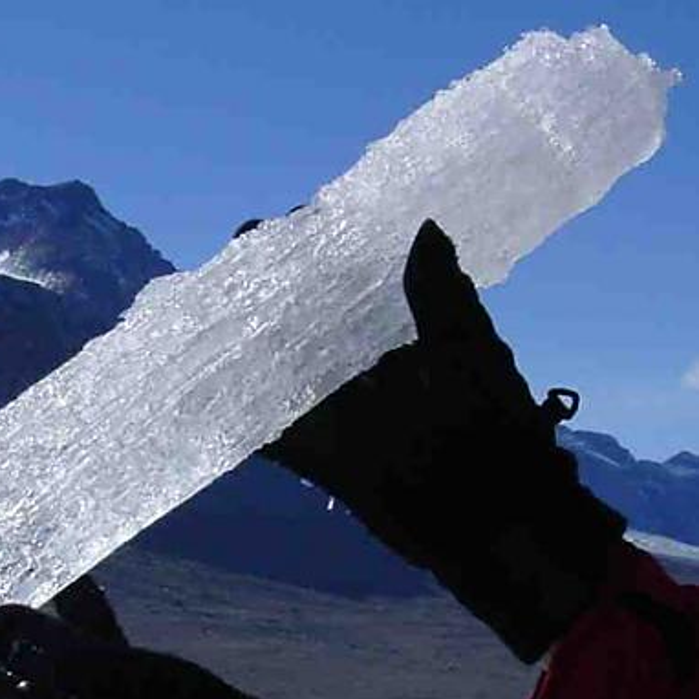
Need depth of the glove cuff seen at (538, 568) from the camera.

It's 3.9 ft away.

